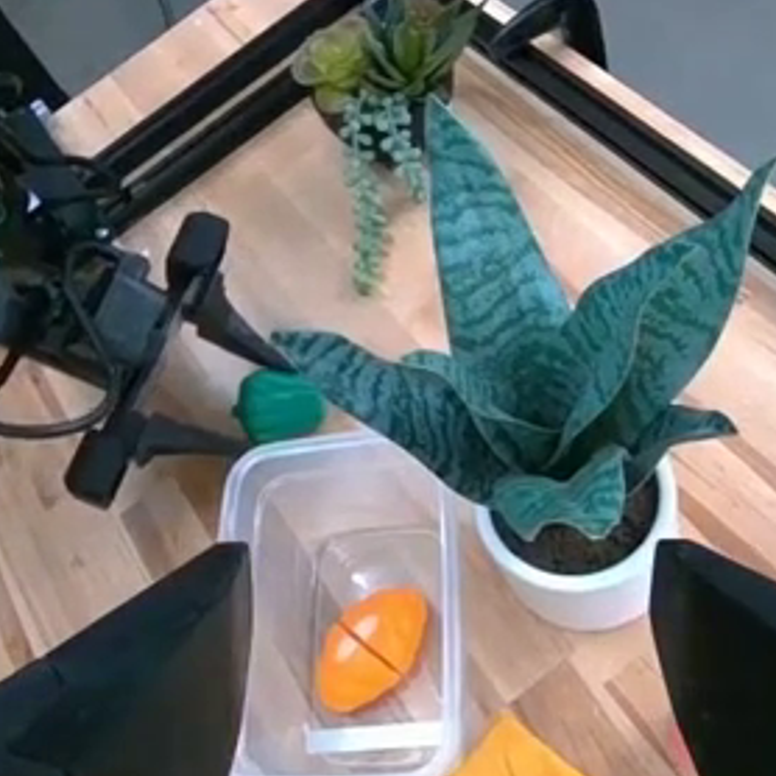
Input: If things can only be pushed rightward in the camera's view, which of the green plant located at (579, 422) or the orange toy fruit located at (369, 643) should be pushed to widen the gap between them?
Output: The green plant.
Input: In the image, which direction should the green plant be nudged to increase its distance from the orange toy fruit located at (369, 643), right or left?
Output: Right.
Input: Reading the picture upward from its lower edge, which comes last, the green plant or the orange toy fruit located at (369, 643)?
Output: The green plant.
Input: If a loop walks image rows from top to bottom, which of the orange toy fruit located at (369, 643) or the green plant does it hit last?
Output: The orange toy fruit.
